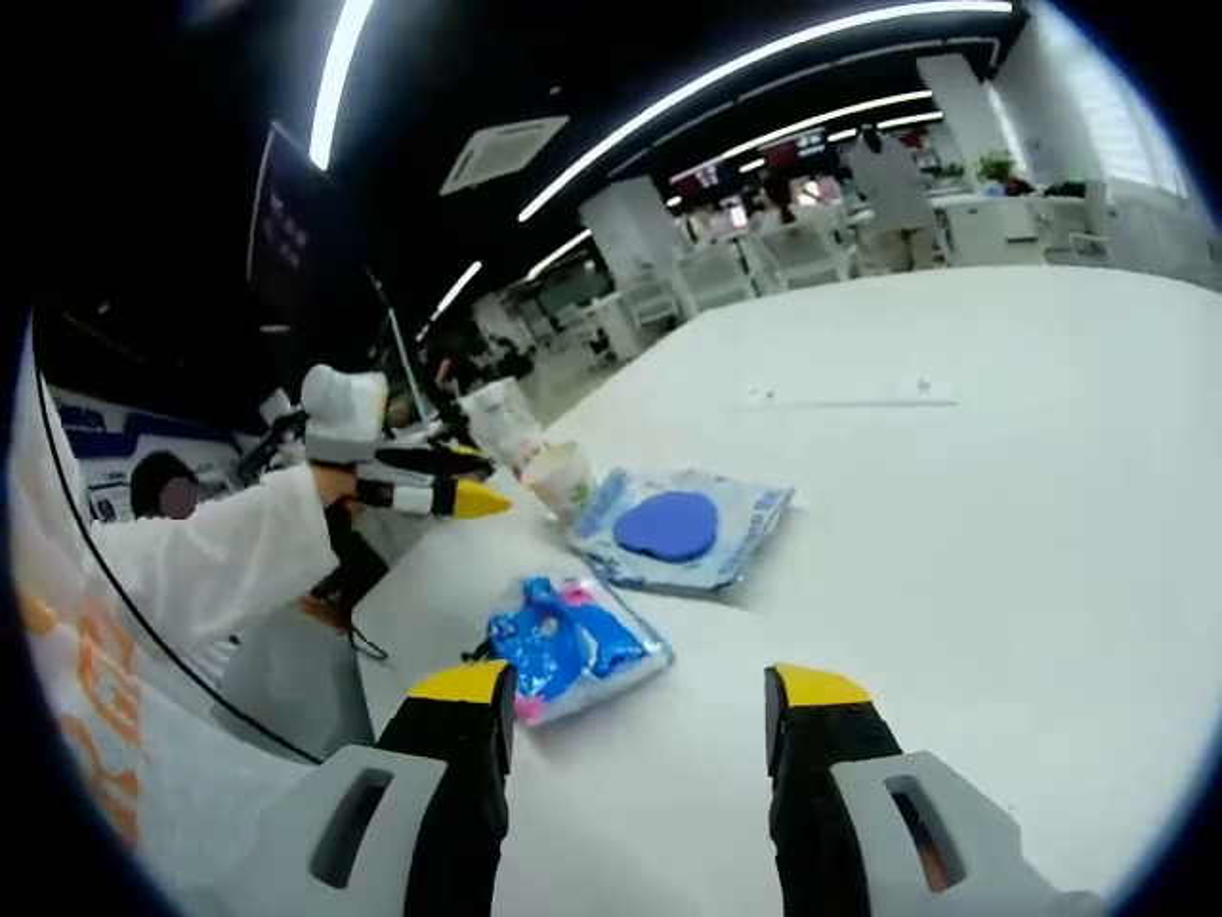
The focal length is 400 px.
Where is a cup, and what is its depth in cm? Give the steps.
Location: (558, 476)
Edges: (540, 499), (585, 457)
Apparent span = sqrt((585 - 540)**2 + (499 - 457)**2) = 62 px
True span ~ 6.4 cm
Distance = focal length * true span / apparent span = 400 * 6.4 / 62 = 41.3 cm
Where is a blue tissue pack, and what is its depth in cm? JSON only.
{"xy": [749, 507], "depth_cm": 31.4}
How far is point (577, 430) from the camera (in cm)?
74.8
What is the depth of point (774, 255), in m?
2.33
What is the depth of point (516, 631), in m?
0.30
